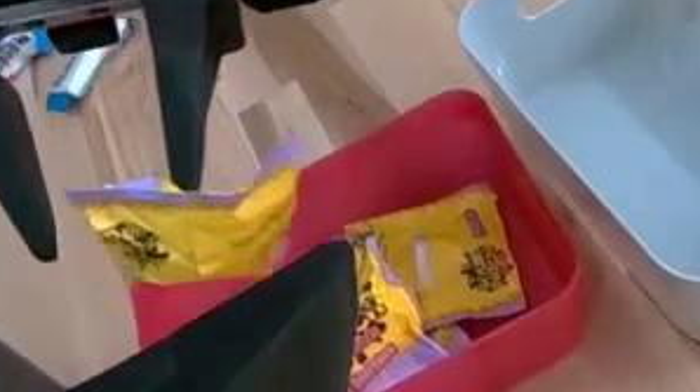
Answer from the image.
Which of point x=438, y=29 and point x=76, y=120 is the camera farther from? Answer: point x=76, y=120
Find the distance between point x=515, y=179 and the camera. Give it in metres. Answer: 0.364
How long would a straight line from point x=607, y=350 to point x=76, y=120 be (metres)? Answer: 0.415
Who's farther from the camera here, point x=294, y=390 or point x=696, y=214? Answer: point x=696, y=214
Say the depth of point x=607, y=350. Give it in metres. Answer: 0.331
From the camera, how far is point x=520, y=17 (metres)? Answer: 0.381
